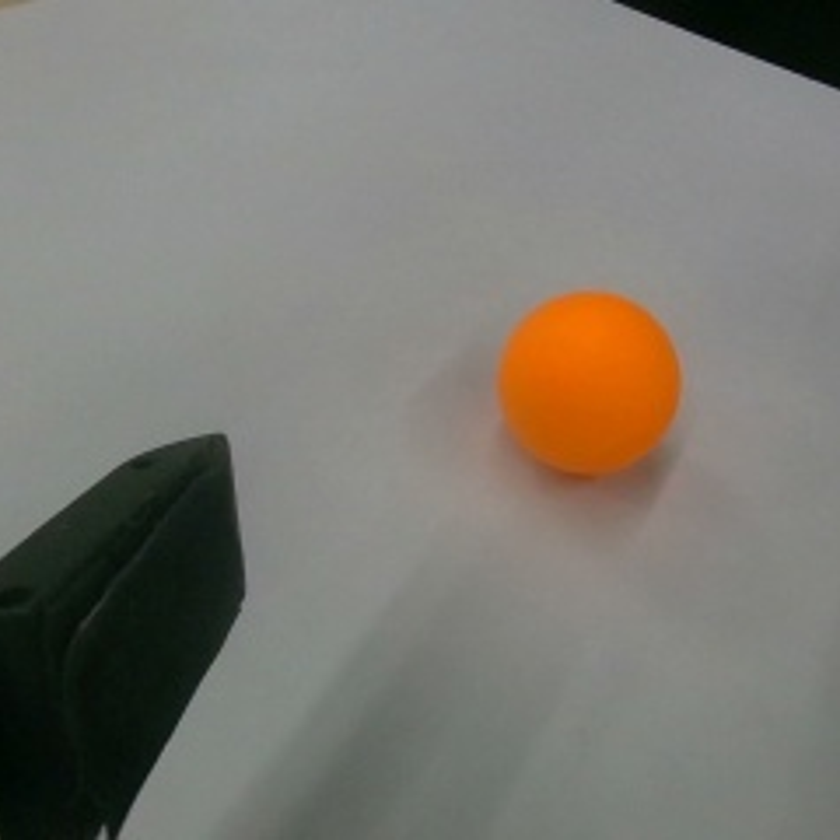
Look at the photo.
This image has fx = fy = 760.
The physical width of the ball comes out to 3.8 cm.
